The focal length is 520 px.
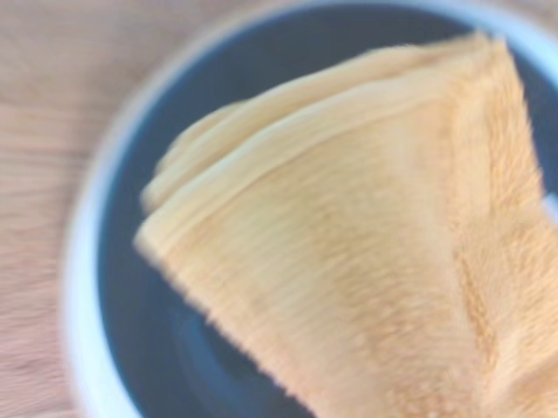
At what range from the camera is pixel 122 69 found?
236 millimetres

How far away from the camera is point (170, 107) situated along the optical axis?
234 millimetres

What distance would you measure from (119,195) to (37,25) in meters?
0.085

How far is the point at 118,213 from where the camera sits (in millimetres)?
231

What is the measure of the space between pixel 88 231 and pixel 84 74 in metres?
0.070

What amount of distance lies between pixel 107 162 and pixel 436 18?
15.9cm

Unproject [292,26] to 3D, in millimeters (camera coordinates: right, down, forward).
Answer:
(3, -83, 234)

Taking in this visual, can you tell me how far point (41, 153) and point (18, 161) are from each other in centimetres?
1.1

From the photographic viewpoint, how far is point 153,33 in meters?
0.235

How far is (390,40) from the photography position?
232mm

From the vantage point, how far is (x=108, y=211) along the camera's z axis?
9.11 inches

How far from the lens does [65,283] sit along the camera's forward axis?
0.779 ft

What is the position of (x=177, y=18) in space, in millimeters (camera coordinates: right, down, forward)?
(-49, -86, 235)

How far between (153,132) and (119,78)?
0.029m

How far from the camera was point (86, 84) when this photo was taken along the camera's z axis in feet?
0.775

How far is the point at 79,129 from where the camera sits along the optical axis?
0.237 meters

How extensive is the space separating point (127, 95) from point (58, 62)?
34 millimetres

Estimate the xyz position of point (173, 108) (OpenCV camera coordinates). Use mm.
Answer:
(-50, -46, 233)
